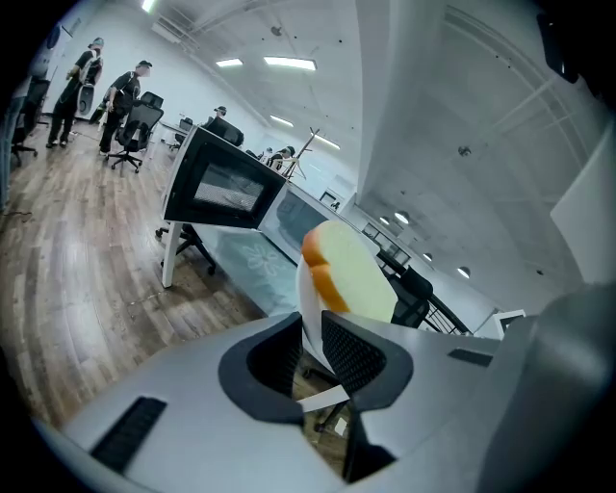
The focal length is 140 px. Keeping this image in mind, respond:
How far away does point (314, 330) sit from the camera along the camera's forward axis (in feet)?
0.348

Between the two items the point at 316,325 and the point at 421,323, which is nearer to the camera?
the point at 316,325

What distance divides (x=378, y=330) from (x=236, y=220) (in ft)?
1.684

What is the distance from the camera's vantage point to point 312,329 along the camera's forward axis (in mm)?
106

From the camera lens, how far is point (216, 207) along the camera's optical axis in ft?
1.291

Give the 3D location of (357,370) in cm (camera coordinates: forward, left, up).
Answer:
(6.5, -2.8, -7.3)

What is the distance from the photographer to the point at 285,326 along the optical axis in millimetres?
84

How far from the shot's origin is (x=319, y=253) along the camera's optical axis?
4.55 inches

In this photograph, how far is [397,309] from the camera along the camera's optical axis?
942 mm

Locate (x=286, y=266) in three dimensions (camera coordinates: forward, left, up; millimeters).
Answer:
(508, 79, -83)

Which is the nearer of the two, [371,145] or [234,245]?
[234,245]

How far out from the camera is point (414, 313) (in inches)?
36.52

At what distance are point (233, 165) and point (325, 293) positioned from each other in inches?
16.27

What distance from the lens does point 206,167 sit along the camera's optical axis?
293mm

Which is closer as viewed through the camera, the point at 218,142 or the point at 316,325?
the point at 316,325

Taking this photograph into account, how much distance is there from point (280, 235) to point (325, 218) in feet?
0.622

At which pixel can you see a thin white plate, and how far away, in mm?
(308, 299), 112 mm

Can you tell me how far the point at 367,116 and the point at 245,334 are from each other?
2.008m
